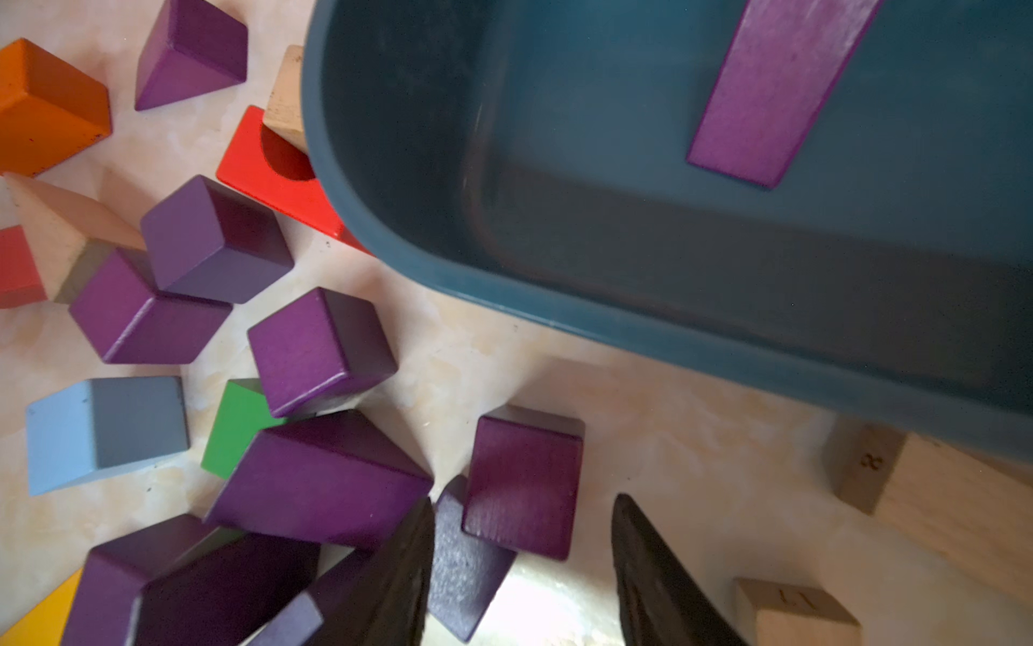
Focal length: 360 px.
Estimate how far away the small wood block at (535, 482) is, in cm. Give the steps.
Physical size: about 2.9 cm
Edge pixels: (469, 474), (577, 488)
Size in the image = sqrt((577 - 469)^2 + (488 - 474)^2) = 109 px
Depth = focal length * physical size / size in the image = 360 * 2.9 / 109 = 9.6 cm
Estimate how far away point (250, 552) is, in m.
0.10
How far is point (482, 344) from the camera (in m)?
0.13
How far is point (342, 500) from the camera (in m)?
0.11
